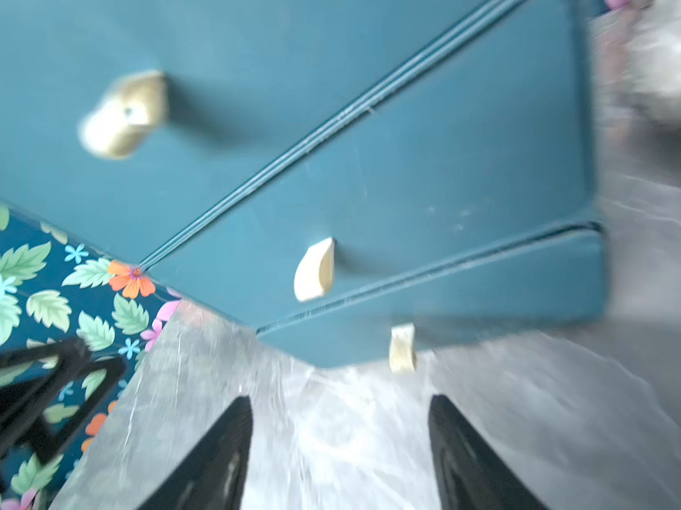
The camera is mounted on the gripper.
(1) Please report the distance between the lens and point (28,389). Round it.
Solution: 15 cm
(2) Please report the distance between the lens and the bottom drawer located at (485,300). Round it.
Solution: 14 cm
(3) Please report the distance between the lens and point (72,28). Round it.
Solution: 6 cm
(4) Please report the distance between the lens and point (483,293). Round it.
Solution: 13 cm
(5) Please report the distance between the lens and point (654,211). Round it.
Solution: 16 cm
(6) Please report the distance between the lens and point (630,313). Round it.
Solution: 15 cm
